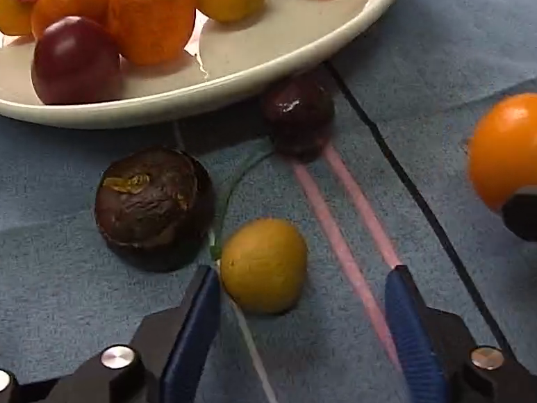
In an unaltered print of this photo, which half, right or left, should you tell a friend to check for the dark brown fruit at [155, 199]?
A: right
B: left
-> B: left
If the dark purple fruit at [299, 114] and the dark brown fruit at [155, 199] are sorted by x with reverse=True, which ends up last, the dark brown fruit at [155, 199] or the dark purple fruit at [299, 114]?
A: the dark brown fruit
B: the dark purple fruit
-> A: the dark brown fruit
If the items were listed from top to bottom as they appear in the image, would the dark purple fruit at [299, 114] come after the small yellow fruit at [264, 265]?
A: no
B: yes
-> A: no
